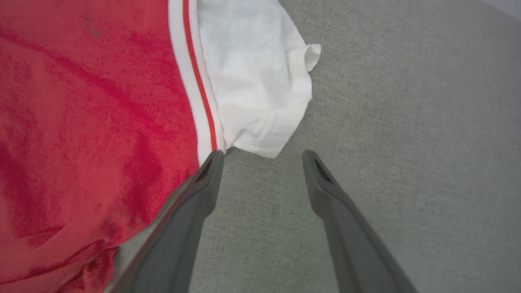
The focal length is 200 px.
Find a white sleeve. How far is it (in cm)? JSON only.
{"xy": [252, 81], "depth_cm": 12.5}
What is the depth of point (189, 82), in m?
0.126
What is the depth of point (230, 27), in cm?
12.5
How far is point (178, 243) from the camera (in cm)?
6.3
